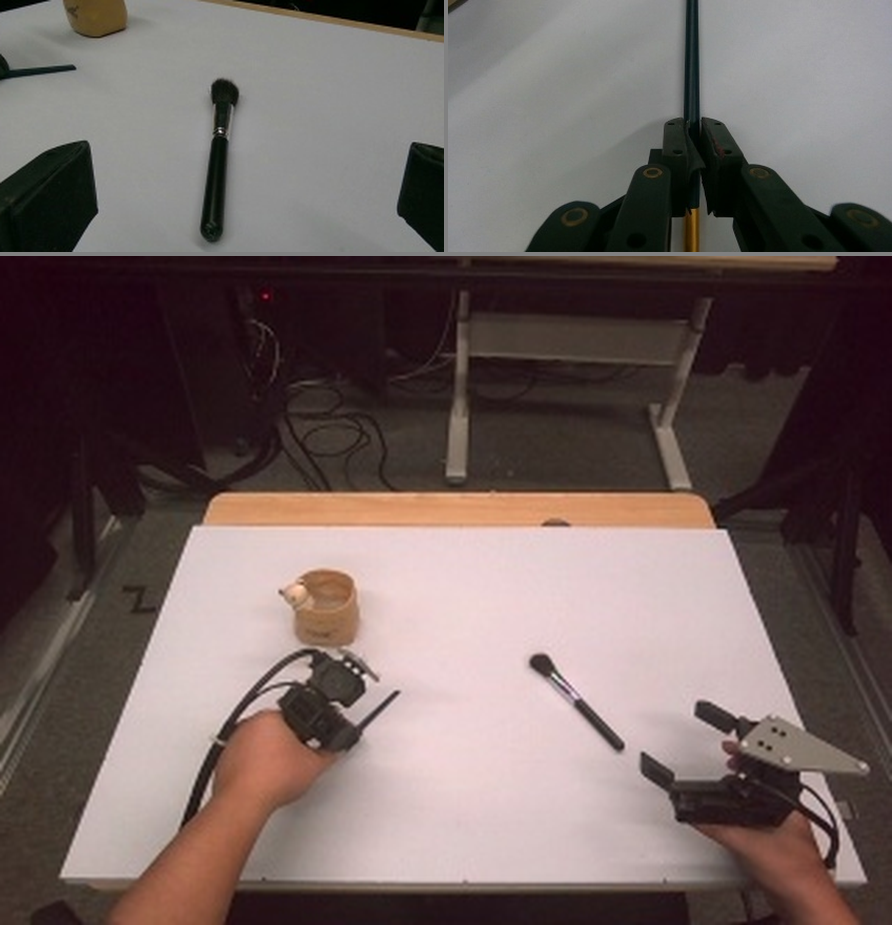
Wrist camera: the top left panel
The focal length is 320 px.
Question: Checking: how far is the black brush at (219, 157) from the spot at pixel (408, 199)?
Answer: 11.8 centimetres

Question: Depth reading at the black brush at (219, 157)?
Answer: 19.4 centimetres

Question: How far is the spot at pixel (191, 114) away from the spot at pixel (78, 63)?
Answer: 17.2 centimetres

